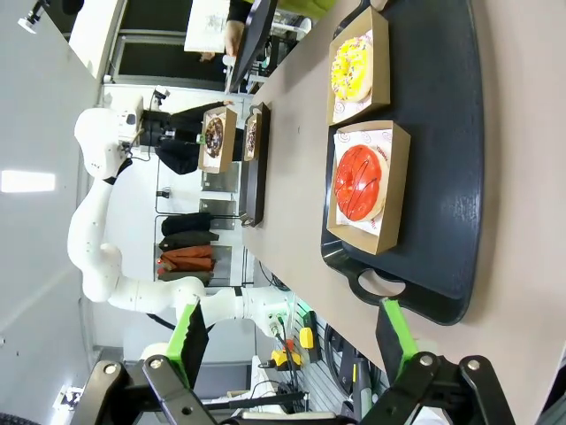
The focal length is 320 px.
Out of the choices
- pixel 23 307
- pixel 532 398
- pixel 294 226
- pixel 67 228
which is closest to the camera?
pixel 532 398

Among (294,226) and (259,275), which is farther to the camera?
(259,275)

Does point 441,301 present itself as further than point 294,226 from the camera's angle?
No

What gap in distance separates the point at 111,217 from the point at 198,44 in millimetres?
2646

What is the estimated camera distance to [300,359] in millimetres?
985

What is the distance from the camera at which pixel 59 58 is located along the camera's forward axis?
242.7 centimetres

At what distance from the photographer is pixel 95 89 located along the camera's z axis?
3.746m

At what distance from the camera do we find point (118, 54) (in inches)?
153.20

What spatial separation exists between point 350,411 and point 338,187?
0.562 m

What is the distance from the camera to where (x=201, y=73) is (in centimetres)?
432.2

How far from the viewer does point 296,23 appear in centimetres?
293.4

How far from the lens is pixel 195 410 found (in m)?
0.072

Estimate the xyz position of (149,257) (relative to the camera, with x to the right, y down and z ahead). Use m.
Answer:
(-1.919, 0.540, 4.302)

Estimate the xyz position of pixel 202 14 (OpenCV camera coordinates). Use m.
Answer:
(-0.864, -2.186, 2.863)

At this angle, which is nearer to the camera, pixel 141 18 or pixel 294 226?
pixel 294 226

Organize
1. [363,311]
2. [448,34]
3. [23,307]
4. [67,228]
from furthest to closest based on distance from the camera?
1. [67,228]
2. [23,307]
3. [363,311]
4. [448,34]

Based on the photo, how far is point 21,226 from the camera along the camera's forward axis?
2.143m

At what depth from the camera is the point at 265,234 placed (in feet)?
3.019

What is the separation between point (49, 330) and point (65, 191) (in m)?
1.595

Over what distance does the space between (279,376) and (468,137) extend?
1085 millimetres

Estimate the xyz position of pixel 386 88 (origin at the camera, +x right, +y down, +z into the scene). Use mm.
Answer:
(127, -161, 358)

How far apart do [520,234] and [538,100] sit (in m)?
0.107

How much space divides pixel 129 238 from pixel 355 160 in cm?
445.5
